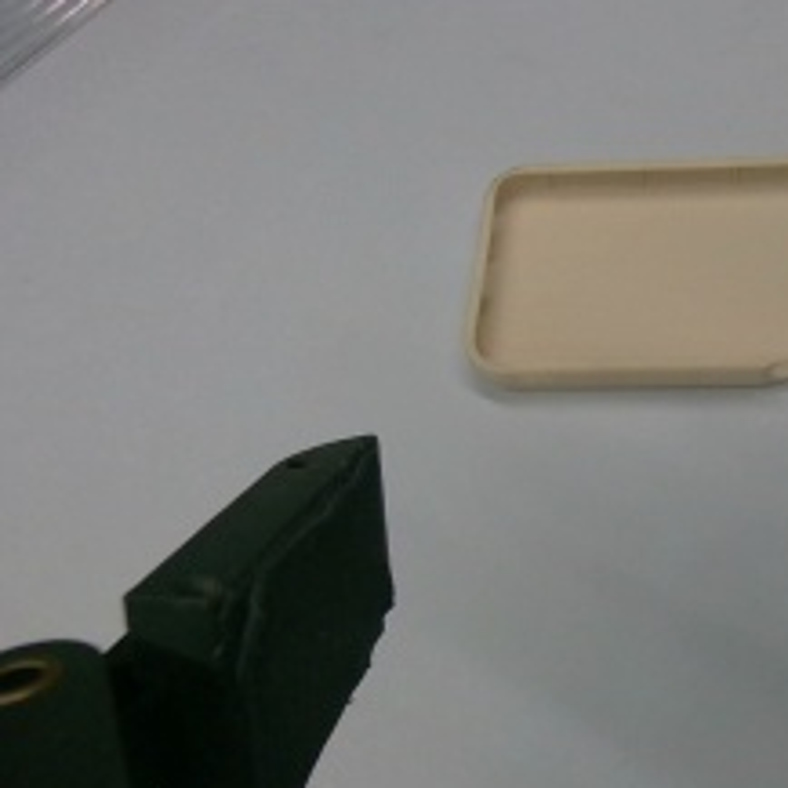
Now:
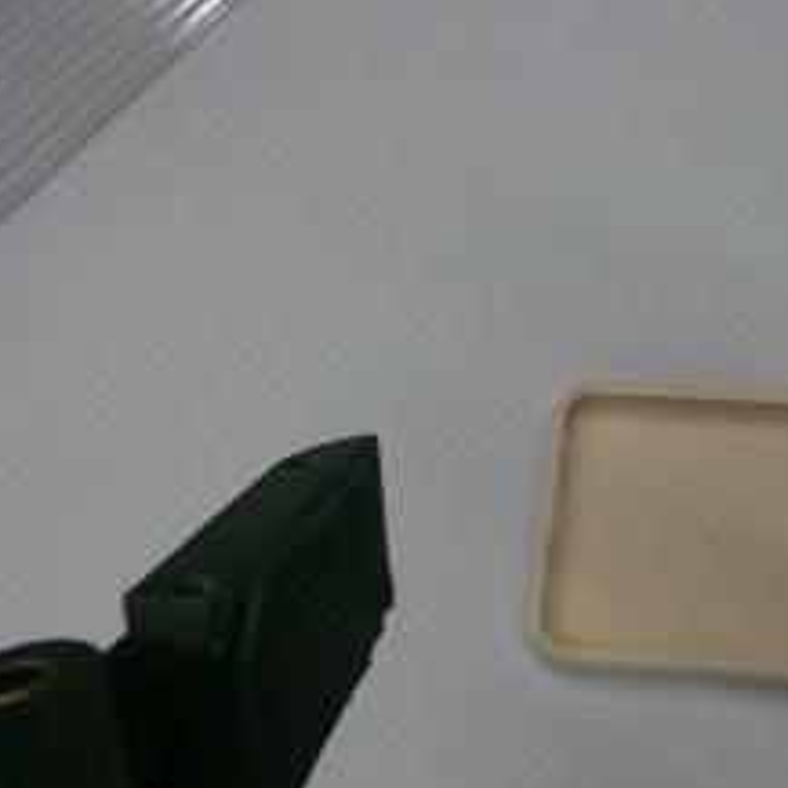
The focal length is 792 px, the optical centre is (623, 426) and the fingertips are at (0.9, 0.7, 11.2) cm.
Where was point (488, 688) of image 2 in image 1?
[429, 411]
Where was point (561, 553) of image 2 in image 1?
[493, 307]
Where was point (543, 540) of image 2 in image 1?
[477, 291]
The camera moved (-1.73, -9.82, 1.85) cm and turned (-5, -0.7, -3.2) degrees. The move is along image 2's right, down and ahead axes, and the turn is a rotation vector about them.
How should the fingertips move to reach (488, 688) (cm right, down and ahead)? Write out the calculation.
In image 1: (429, 411)
Lens distortion: small
Without the rotation = (429, 411) rotated by (5, 0.7, 3.2) degrees = (441, 331)
Disparity in y = 331 − 688 = -357 px
Pixels from centre = 331 − 426 = -95 px
Depth = (focal length × move down − pixels from centre × move ahead) / disparity = (792 × (-9.82) − (-95) × 1.85) / (-357) = (-7777.44 − (-175.75)) / (-357) = -7601.69 / (-357) = 21.3 cm
Right of the camera = (x − centre x) × depth / focal length = (488 − 623) × 21.3 / 792 = -3.6 cm
Down from the camera = (y − centre y) × depth / focal length = (688 − 426) × 21.3 / 792 = 7.0 cm
Offset = (right, down, depth) − fingertips = (-3.6, 7.0, 21.3) − (0.9, 0.7, 11.2) = (-4.5, 6.3, 10.1) cm
Between the fingers? no
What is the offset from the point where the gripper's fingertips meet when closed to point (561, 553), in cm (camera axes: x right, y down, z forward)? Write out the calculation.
In image 1: (493, 307)
Lens distortion: small
Without the rotation = (493, 307) rotated by (5, 0.7, 3.2) degrees = (510, 229)
Disparity in y = 229 − 553 = -324 px
Pixels from centre = 229 − 426 = -197 px
Depth = (focal length × move down − pixels from centre × move ahead) / disparity = (792 × (-9.82) − (-197) × 1.85) / (-324) = (-7777.44 − (-364.45)) / (-324) = -7412.99 / (-324) = 22.9 cm
Right of the camera = (x − centre x) × depth / focal length = (561 − 623) × 22.9 / 792 = -1.8 cm
Down from the camera = (y − centre y) × depth / focal length = (553 − 426) × 22.9 / 792 = 3.7 cm
Offset = (right, down, depth) − fingertips = (-1.8, 3.7, 22.9) − (0.9, 0.7, 11.2) = (-2.7, 3.0, 11.7) cm
Between the fingers? no
